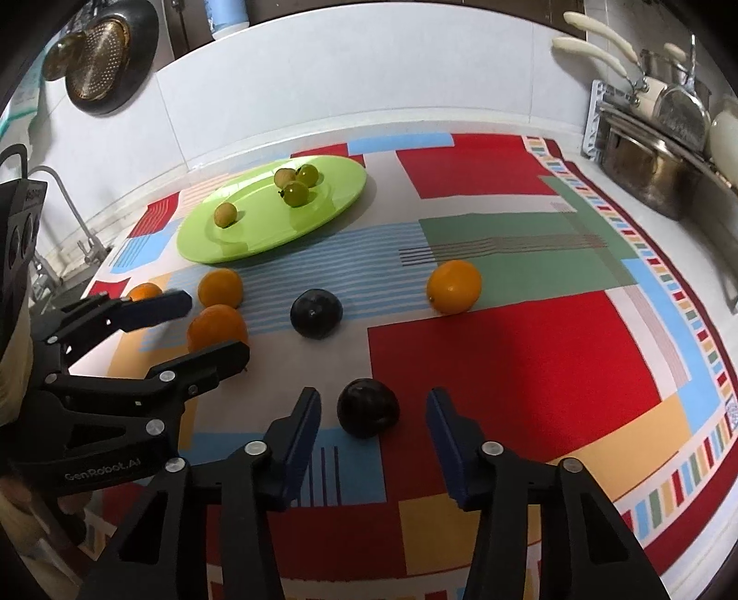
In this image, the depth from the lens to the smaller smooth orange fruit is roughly 15.3 centimetres.
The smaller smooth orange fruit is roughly 3.3 centimetres across.
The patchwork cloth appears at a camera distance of 14.3 centimetres.
